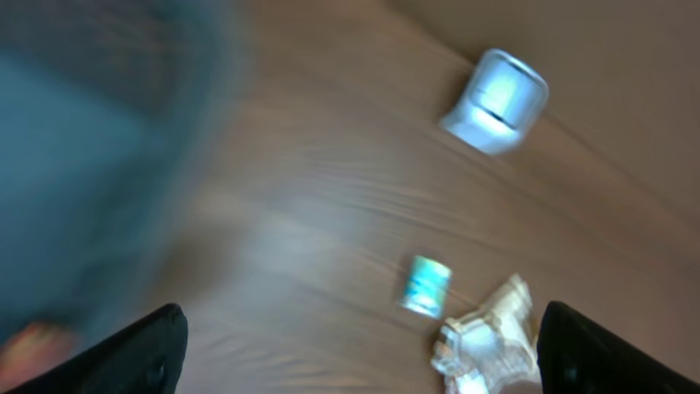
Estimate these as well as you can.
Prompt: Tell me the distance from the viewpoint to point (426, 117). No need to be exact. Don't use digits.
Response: Fifty-seven centimetres.

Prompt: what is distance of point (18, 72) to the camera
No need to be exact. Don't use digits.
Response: Thirty-five centimetres.

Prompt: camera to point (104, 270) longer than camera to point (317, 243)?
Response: No.

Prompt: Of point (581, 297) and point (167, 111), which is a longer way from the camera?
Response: Point (581, 297).

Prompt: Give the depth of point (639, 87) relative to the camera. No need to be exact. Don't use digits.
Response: Fifty-five centimetres.

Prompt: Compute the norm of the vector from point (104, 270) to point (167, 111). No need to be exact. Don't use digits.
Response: Nineteen centimetres.

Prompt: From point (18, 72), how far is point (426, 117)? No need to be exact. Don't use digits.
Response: Fifty centimetres.

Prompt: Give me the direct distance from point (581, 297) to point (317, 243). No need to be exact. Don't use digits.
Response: Fifty-two centimetres.

